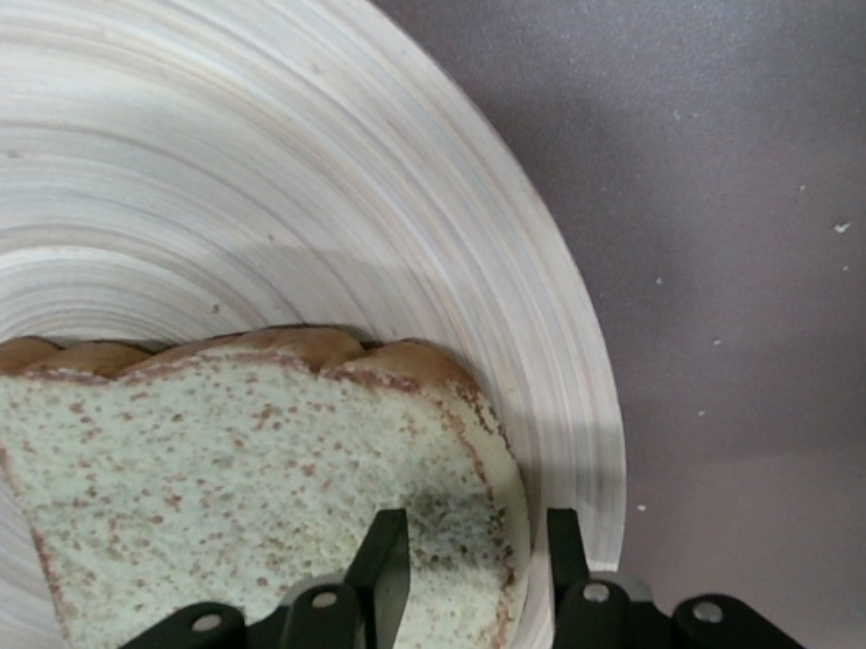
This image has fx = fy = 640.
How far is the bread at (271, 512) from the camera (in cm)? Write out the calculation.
True size ≈ 13.8 cm
Endpoints: (25, 512), (525, 512)
Size in the image = 525 - 25 = 500 px
Depth = focal length * true size / size in the image = 640 * 13.8 / 500 = 17.7 cm
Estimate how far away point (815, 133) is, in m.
0.172
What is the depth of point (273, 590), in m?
0.175
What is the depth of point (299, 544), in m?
0.170
